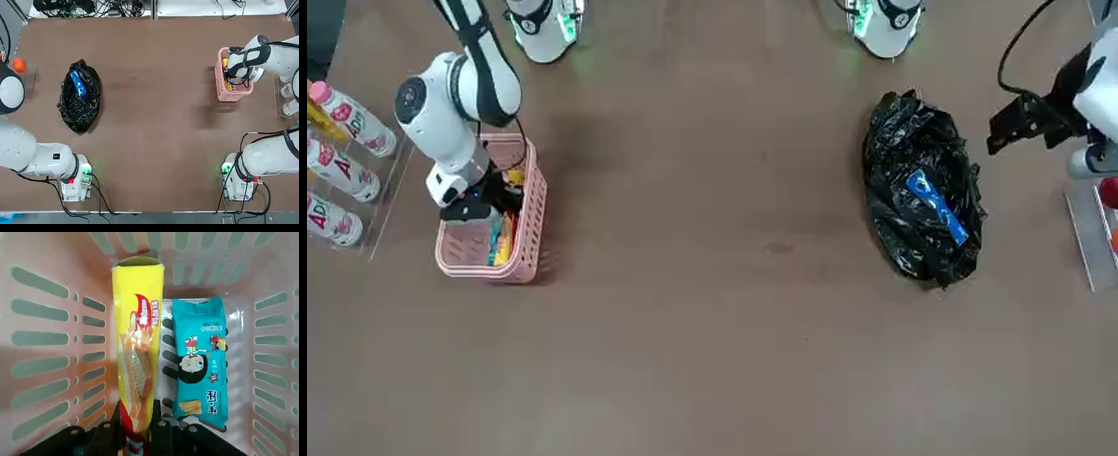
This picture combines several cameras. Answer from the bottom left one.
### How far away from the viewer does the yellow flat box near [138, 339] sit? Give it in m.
0.110 metres.

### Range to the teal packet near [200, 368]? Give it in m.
0.170 metres.

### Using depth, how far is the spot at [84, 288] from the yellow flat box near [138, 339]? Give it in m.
0.078 metres.

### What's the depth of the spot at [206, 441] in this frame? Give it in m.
0.091 metres.

